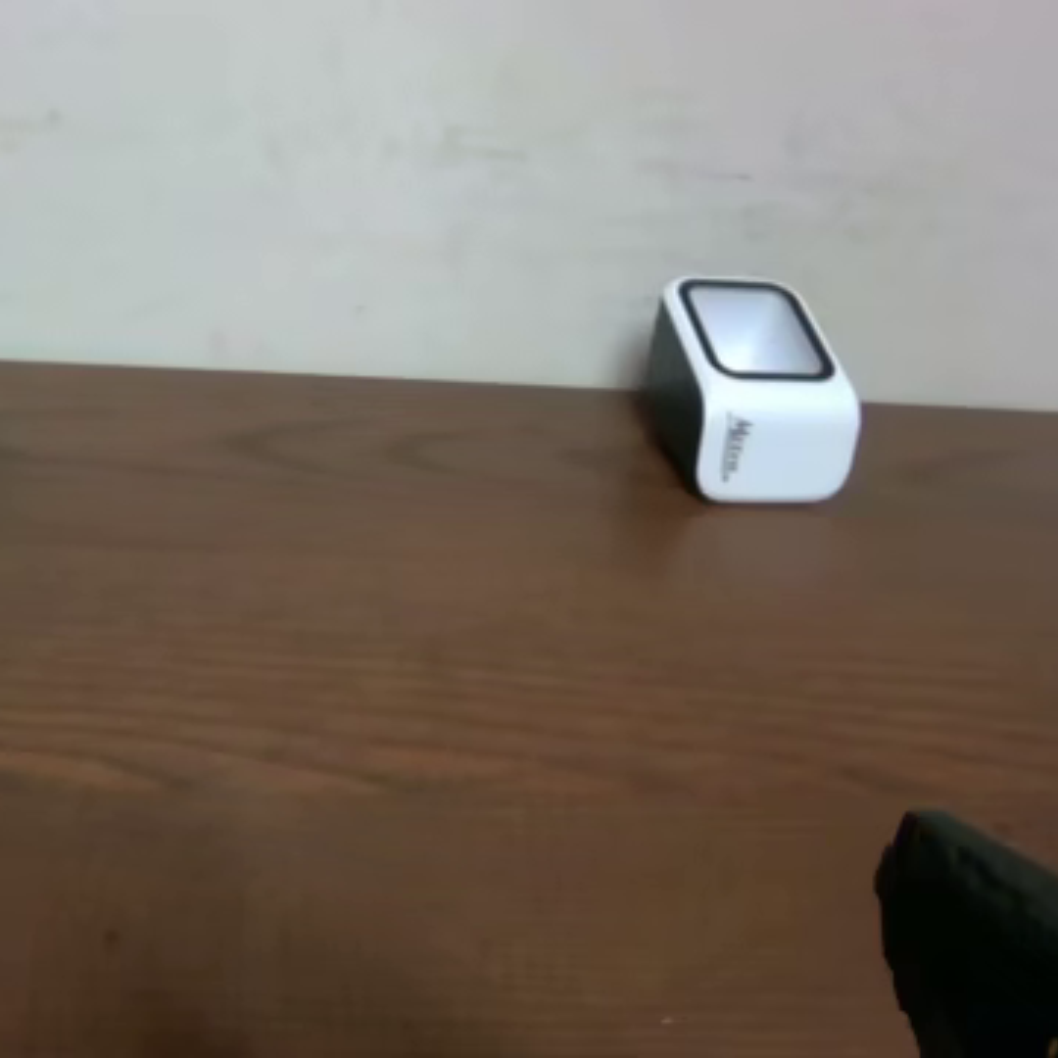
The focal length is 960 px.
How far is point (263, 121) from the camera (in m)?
0.532
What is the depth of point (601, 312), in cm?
60.0
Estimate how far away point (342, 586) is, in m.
0.407
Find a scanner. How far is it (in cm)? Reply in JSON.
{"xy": [753, 395], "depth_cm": 47.5}
